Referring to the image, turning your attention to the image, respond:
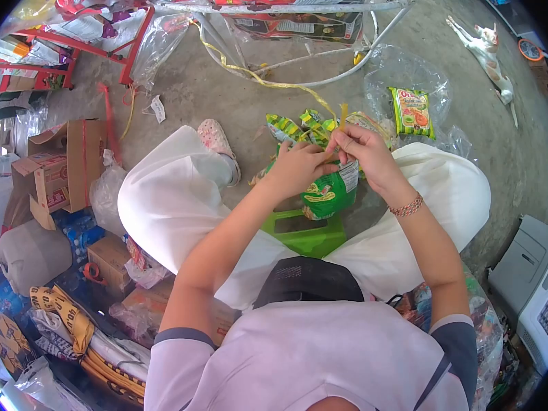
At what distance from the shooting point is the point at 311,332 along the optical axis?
0.651 ft

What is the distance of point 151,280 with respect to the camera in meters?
0.79

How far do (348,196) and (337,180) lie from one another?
5.6cm

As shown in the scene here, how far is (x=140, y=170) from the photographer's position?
32.7 cm

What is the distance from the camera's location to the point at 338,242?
55.5 centimetres

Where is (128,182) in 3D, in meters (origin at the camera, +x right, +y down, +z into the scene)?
(-0.255, -0.042, 0.306)

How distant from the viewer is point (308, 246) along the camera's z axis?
0.56 m

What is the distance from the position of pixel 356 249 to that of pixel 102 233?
119.8 cm

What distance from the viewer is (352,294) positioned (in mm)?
330

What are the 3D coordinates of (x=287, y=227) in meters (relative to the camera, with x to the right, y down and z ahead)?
(0.055, 0.088, 0.831)

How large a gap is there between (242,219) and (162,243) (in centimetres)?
14.9

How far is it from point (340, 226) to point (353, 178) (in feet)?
0.78

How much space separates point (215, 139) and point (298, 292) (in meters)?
0.58

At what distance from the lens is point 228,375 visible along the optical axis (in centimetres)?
14.9

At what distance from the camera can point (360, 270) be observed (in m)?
0.40

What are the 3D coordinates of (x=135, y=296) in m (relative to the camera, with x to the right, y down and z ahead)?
(-0.621, 0.410, 0.731)

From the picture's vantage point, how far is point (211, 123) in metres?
0.68
